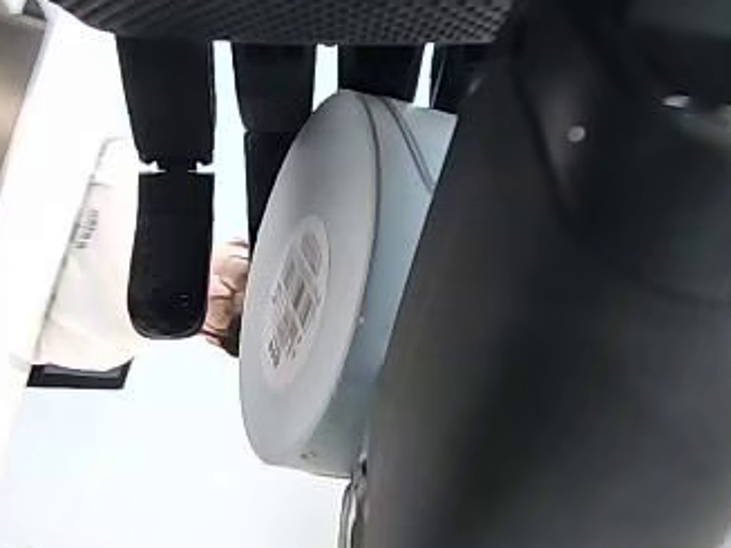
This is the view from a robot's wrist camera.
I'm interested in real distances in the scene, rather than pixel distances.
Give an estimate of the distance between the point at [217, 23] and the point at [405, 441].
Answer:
I get 5.7 centimeters.
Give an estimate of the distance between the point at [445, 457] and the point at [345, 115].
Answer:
I get 6.0 centimeters.
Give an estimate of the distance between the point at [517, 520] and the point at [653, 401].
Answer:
I get 1.7 centimeters.
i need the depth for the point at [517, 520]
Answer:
It's about 6.1 centimeters away.
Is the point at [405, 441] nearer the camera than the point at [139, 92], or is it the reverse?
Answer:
The point at [405, 441] is the nearer one.
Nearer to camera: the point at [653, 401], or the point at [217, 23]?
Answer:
Going with the point at [653, 401].
